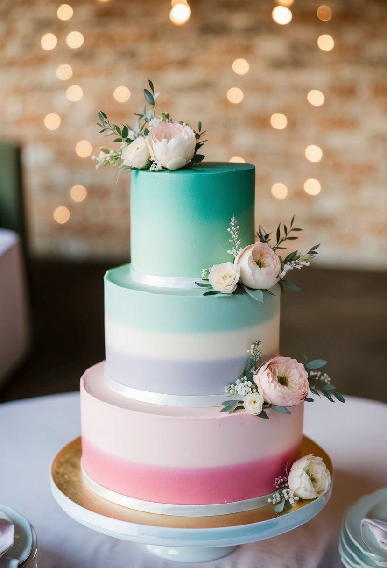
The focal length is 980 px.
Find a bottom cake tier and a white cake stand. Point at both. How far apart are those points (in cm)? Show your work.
Bottom cake tier: pixel (181, 451), depth ≈ 110.5 cm
White cake stand: pixel (175, 528), depth ≈ 105.8 cm
Difference in the image plane ≈ 7.5 cm
Depth difference = 110.5 − 105.8 = 4.7 cm
Straight-line distance = √(difference in the image plane² + depth difference²) = √(7.5² + 4.7²) = 8.9 cm
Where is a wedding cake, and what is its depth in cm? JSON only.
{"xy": [196, 341], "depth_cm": 110.9}
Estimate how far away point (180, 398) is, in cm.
112.2
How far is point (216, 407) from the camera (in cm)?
112.4
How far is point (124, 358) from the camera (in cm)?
114.9
